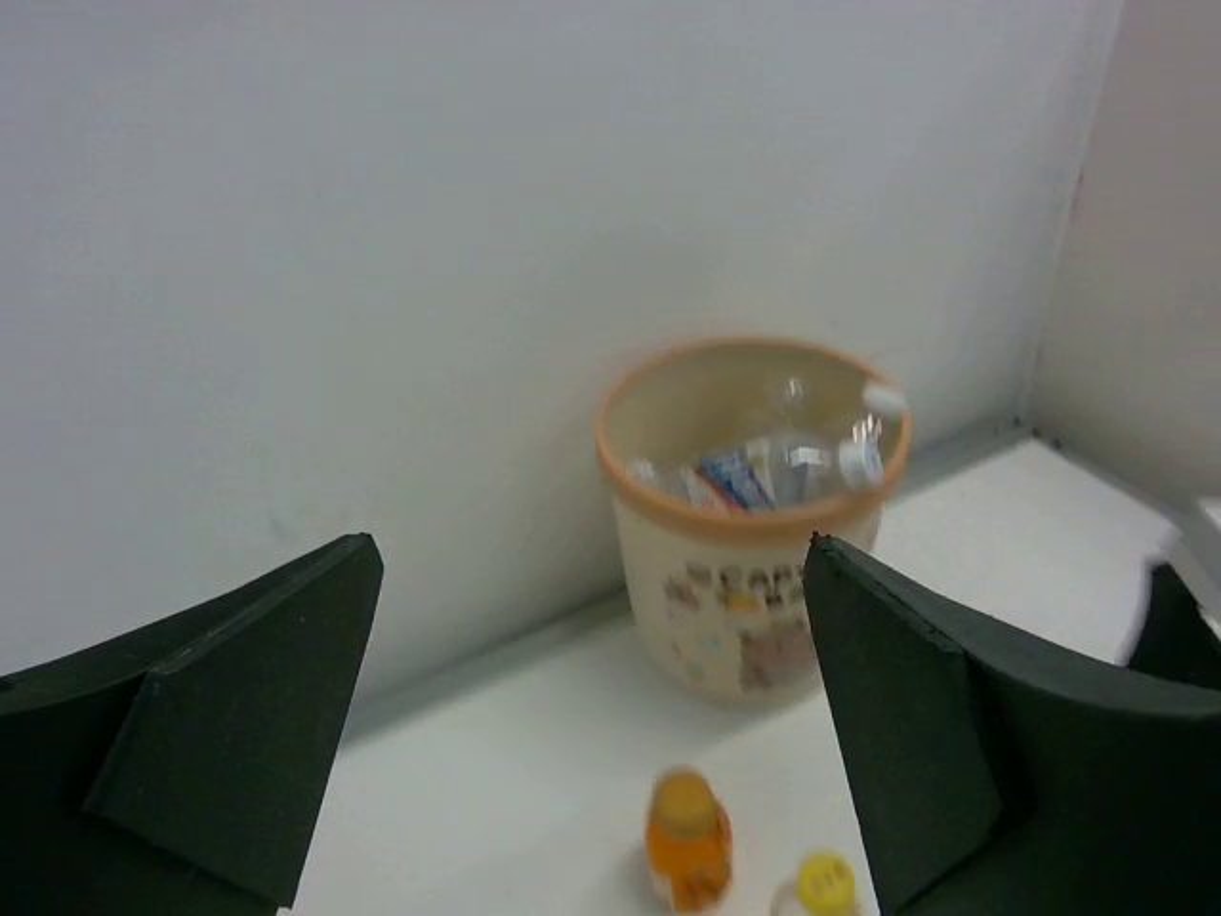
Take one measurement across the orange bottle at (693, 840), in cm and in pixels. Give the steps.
True size ~ 5.7 cm
Edge pixels: (645, 840), (729, 840)
Size in the image = 729 - 645 = 84 px
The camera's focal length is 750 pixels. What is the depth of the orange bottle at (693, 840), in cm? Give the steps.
Distance from the camera = focal length * true size / size in the image = 750 * 5.7 / 84 = 50.9 cm
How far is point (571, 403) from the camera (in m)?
0.667
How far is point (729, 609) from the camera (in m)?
0.581
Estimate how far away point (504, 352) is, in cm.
61.2
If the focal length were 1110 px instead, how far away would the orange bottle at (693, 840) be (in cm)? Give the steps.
Distance from the camera = focal length * true size / size in the image = 1110 * 5.7 / 84 = 75.3 cm
